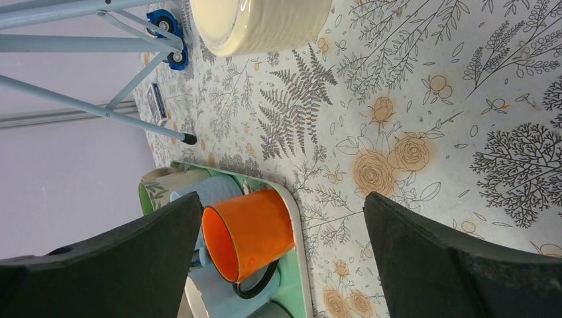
If the items were listed from top to bottom as they appear in the image, would the orange mug seen at [246, 226] come after the cream mug seen at [244, 26]?
Options: yes | no

yes

In top-left-origin pixel coordinates, is the y of the cream mug seen at [244, 26] minus the y of the orange mug seen at [246, 226] positive or negative?
Options: positive | negative

negative

If this scene were split into depth-ordered layers for compositing, would the layer for the cream mug seen at [244, 26] sit below the layer for the orange mug seen at [246, 226]?
Options: no | yes

no

